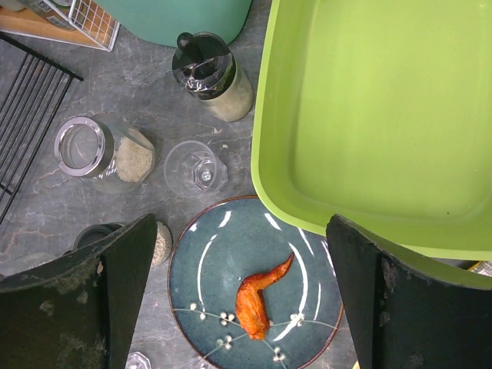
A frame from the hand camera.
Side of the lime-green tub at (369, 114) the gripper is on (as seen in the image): left
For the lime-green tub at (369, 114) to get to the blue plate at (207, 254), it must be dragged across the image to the left.
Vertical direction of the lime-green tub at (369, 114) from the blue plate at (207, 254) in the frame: up
